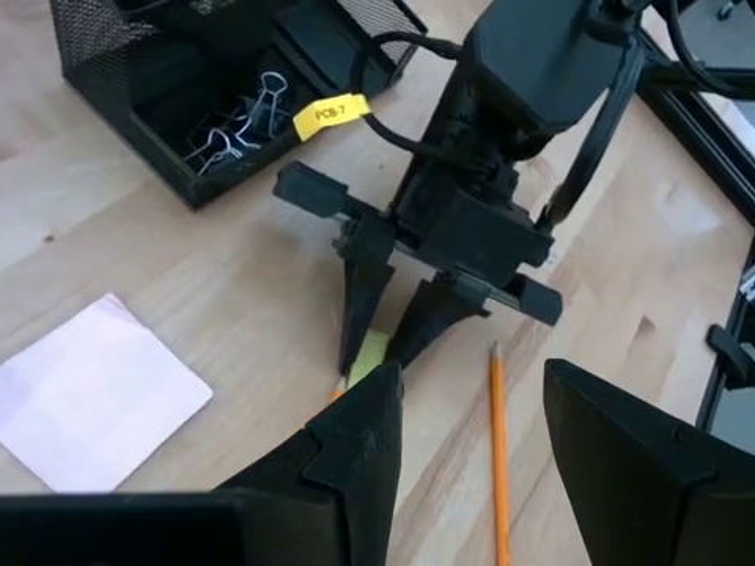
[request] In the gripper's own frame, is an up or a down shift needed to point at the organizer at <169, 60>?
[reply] up
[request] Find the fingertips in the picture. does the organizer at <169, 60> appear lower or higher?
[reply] higher
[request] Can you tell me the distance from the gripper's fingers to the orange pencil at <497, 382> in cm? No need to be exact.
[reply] roughly 25cm
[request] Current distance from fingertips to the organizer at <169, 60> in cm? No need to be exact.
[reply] roughly 27cm
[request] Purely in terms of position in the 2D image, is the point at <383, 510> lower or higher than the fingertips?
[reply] lower
